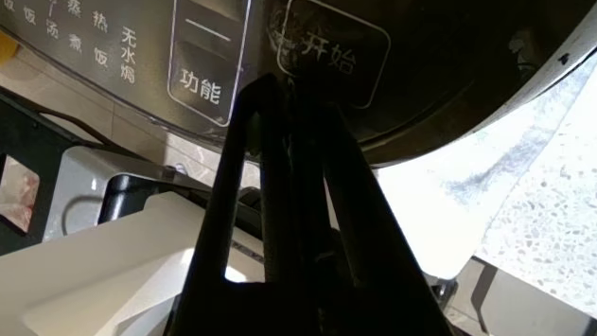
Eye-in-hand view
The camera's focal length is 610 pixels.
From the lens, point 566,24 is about 97 millimeters away.
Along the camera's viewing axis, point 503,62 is 102 millimeters out.
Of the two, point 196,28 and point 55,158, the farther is point 55,158.
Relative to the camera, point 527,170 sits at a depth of 318 millimeters.
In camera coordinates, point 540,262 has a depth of 334 millimeters.
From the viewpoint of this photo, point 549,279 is 335 millimeters away.
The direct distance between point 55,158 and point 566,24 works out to 473 millimeters.
